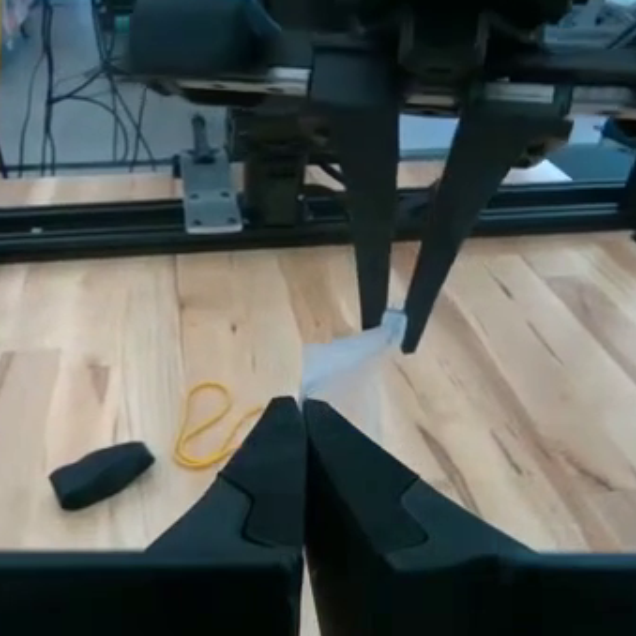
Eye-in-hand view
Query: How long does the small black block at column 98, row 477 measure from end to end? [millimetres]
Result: Maybe 54 millimetres.
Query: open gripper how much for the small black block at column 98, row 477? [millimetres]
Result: Looks like 26 millimetres.
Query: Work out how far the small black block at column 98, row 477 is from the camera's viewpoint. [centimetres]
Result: Approximately 33.5 centimetres.
